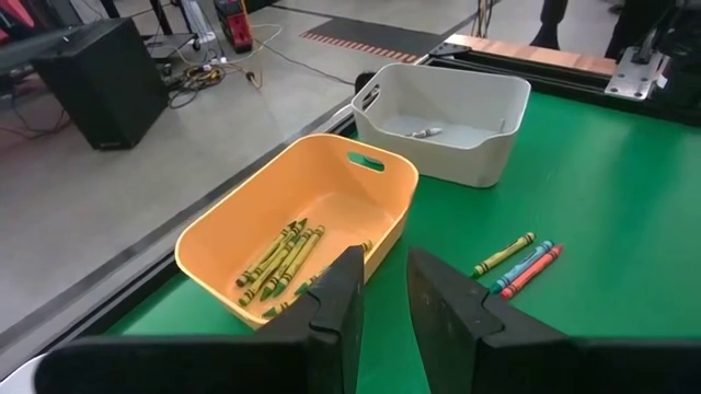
Query: In this picture, how far from the camera is the spot at pixel (265,317), in inches? Number only.
Result: 12.6
Query: What's farther from the viewpoint: the spot at pixel (448,35) or the spot at pixel (148,93)?
Result: spot at pixel (448,35)
Query: Range to the spot at pixel (401,127), in inches? Number only.
Result: 20.6
Query: What is the distance between the spot at pixel (265,317) and the spot at pixel (401,127), measured point to point, in inches? Number only.
Result: 13.1
Query: Would you say the spot at pixel (597,315) lies more than 20 in from where the camera is? (yes/no)
Result: no
